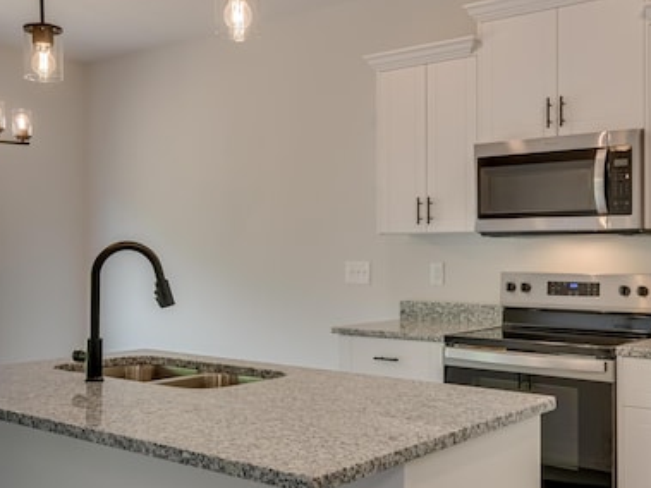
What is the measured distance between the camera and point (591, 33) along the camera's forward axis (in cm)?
329

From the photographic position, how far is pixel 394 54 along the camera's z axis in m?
3.92

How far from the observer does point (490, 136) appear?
3615mm

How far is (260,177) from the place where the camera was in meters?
5.05

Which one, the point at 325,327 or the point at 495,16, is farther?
the point at 325,327

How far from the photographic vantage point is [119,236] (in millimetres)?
5943

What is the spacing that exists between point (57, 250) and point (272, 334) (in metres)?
1.98

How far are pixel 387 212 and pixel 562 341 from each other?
1.11 m

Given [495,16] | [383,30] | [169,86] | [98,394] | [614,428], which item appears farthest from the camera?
[169,86]

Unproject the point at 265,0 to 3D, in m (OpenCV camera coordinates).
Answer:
(-0.33, -1.36, 4.51)

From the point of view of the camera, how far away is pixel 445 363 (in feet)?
11.3

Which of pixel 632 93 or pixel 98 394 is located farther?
pixel 632 93

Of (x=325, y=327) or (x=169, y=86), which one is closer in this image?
(x=325, y=327)

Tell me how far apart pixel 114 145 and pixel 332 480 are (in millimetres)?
5018

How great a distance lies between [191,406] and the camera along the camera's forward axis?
1895 millimetres

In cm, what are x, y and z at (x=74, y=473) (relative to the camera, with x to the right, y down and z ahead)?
(-64, 59, 211)

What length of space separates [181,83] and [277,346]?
193 centimetres

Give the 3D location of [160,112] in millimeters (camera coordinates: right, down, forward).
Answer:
(-1142, -913, 5653)

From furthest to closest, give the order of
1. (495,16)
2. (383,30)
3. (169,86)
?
(169,86)
(383,30)
(495,16)

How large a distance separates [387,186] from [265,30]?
63.4 inches

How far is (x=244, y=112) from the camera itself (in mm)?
5125

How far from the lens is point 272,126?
4.98m

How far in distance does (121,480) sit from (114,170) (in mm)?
4258
